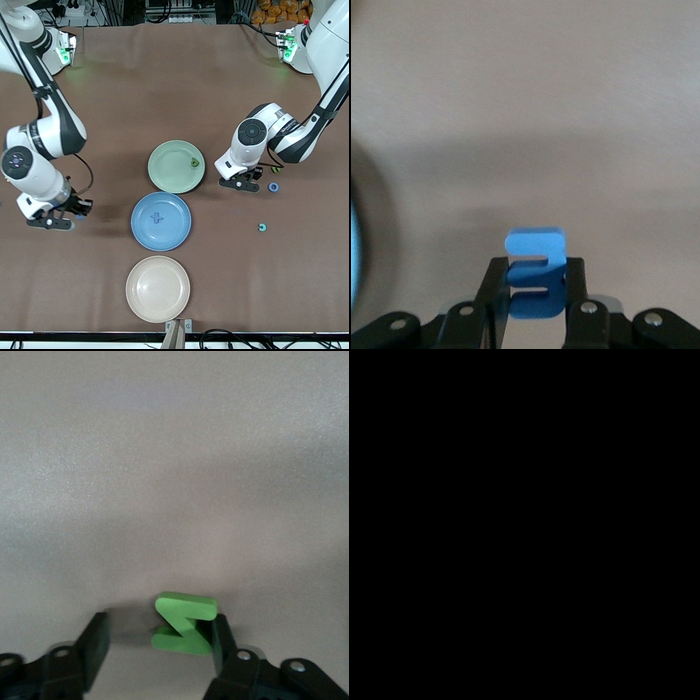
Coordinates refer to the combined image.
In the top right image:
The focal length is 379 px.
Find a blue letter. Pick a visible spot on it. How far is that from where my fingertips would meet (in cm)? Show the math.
Where the fingertips would meet: pixel (536, 277), depth ≈ 16.4 cm
Blue letter: pixel (535, 270), depth ≈ 14.3 cm
Forward = object depth - fingertip depth = 14.3 - 16.4 = -2.1 cm
Right of the fingertips ≈ 0.1 cm
Down from the fingertips ≈ -1.0 cm
Total distance = sqrt(forward^2 + right^2 + down^2) = sqrt((-2.1)^2 + 0.1^2 + (-1.0)^2) = 2.3 cm
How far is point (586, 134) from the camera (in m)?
0.260
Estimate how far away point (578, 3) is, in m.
0.256
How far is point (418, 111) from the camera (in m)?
0.266
